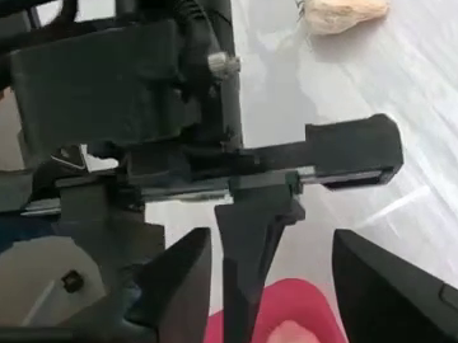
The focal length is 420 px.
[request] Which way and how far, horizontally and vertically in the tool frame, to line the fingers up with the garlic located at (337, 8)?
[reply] 6.1 cm right and 6.1 cm up.
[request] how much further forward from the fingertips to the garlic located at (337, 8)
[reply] 22.3 cm.
